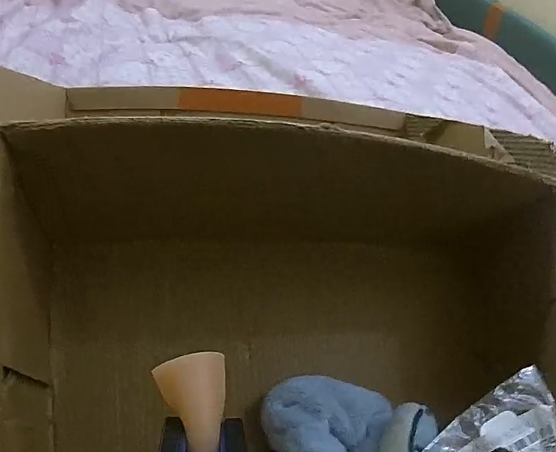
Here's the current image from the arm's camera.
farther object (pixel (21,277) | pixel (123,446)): pixel (123,446)
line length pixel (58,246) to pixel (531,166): 28.8cm
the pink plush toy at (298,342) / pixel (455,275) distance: not in this picture
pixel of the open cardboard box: (266,121)
